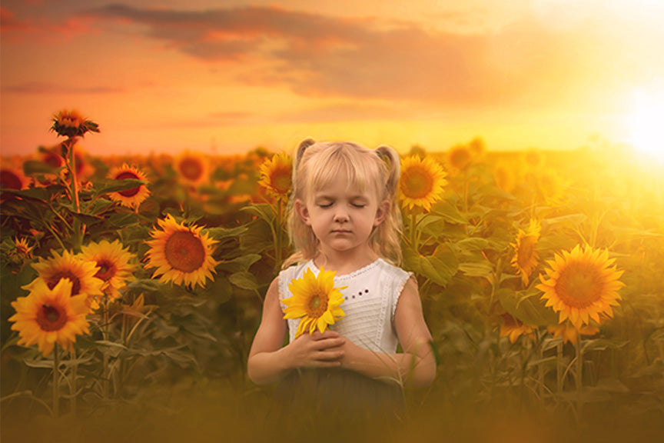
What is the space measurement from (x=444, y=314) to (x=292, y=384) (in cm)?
58

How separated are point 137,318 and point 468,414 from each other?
1.08 m

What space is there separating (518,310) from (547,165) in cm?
86

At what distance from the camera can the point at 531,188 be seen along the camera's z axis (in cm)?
266

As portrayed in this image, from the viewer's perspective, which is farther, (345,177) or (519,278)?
(519,278)

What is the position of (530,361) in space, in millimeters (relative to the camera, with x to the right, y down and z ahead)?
(619, 437, 2232)

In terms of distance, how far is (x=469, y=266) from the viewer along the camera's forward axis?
7.45ft

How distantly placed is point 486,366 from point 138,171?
1409mm

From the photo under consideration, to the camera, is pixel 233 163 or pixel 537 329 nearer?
pixel 537 329

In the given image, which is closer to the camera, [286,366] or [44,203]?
[286,366]

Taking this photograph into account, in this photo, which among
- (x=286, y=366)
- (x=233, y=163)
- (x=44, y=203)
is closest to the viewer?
(x=286, y=366)

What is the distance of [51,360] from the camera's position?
6.93ft

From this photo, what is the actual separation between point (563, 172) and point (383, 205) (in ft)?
2.87

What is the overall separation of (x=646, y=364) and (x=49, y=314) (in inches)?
73.8

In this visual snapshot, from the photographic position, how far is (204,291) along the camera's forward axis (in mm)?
2352

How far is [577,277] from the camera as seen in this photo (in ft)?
6.71

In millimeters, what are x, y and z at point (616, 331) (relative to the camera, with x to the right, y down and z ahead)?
(935, 360, 2352)

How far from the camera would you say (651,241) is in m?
2.46

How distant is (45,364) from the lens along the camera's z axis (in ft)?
6.76

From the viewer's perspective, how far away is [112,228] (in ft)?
7.71

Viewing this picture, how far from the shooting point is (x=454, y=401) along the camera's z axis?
6.99ft

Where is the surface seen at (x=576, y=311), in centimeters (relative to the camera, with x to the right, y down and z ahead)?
(69, 25, 203)

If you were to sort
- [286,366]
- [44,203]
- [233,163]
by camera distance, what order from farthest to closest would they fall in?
1. [233,163]
2. [44,203]
3. [286,366]
